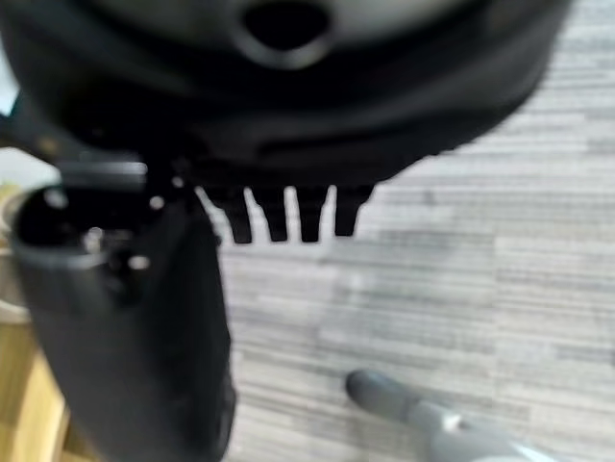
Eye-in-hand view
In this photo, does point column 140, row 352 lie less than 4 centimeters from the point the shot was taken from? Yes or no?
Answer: no
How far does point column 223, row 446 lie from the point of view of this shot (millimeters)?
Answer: 123 millimeters
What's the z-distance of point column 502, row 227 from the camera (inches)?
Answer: 21.4 inches
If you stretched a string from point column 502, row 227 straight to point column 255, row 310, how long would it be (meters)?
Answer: 0.526 meters
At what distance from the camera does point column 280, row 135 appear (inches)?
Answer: 2.4 inches
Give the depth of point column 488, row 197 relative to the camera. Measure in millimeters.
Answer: 563 millimeters
